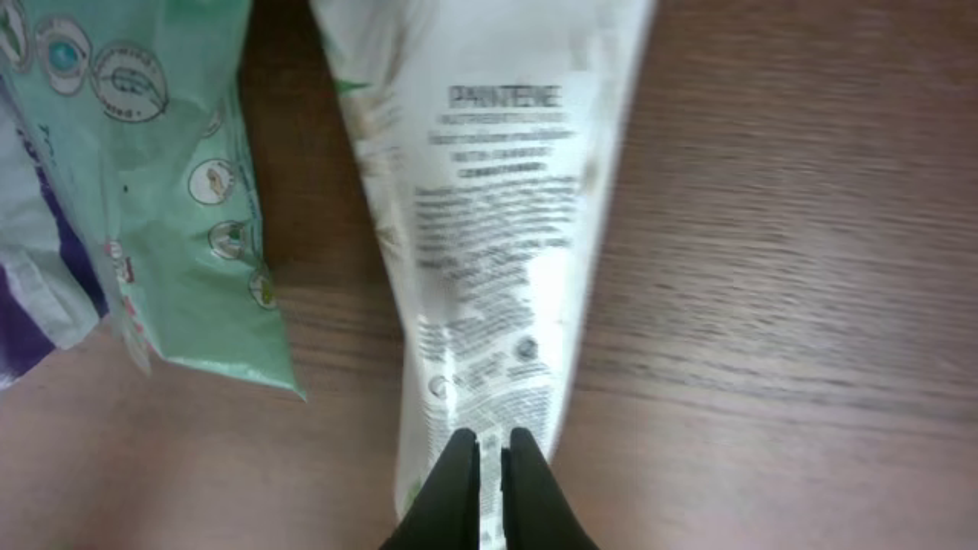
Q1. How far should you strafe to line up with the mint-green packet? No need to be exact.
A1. Left: 69 mm.

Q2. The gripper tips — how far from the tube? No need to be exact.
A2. 78 mm.

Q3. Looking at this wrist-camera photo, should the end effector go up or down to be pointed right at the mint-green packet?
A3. Up.

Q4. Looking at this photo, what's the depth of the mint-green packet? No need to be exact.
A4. 93 mm.

